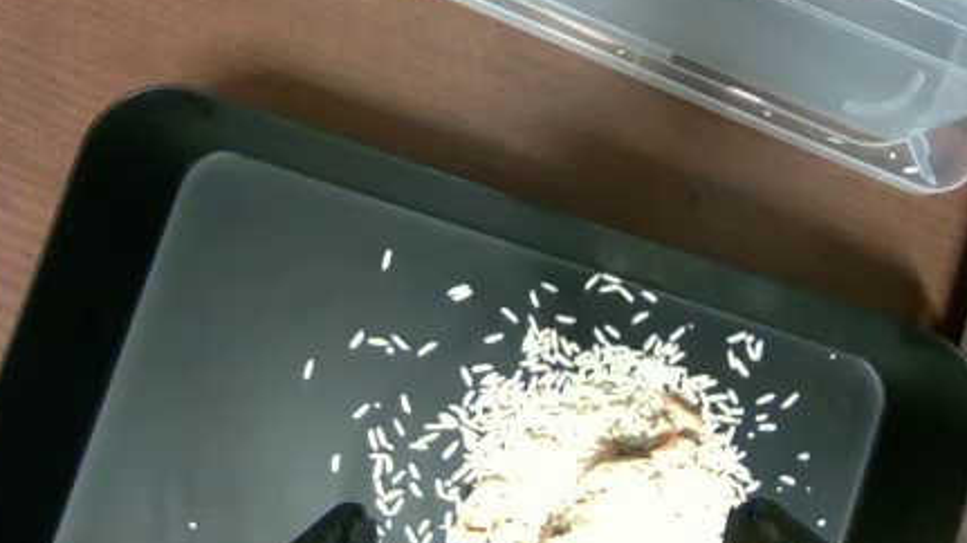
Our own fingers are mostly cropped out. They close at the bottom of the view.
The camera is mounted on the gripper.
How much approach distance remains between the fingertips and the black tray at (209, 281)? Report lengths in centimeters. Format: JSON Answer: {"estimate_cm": 14.3}
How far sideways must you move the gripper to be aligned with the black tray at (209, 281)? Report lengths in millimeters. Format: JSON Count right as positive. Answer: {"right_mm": -110}
